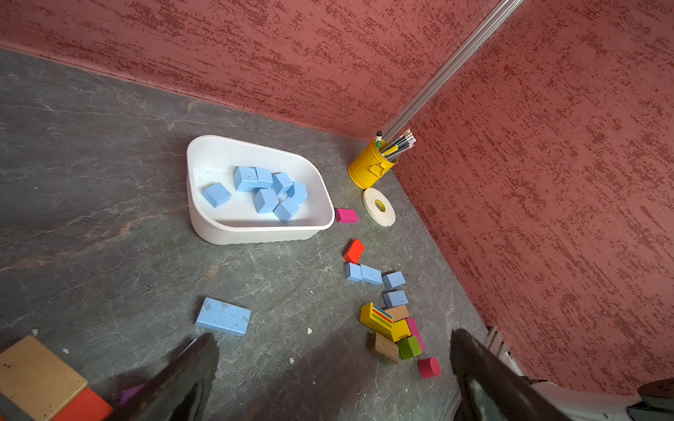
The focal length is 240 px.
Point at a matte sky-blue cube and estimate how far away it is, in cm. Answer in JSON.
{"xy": [265, 199], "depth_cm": 41.2}
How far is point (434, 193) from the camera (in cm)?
86.6
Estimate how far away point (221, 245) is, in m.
0.357
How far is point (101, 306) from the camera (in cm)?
24.6
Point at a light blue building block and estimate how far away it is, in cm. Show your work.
Pixel: (225, 318)
Edges: (200, 311), (247, 325)
Apparent size = √((247 - 200)² + (325 - 311)²) = 49 px
Real size ≈ 5.9 cm
Distance = focal length × real size / apparent size = 240 × 5.9 / 49 = 28.9 cm
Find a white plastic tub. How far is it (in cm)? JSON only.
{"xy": [242, 218], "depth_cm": 39.9}
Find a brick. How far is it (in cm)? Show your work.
Pixel: (382, 347)
Edges: (369, 339), (399, 356)
Apparent size = √((399 - 369)² + (356 - 339)²) = 34 px
Real size ≈ 6.5 cm
Distance = focal length × real size / apparent size = 240 × 6.5 / 34 = 45.9 cm
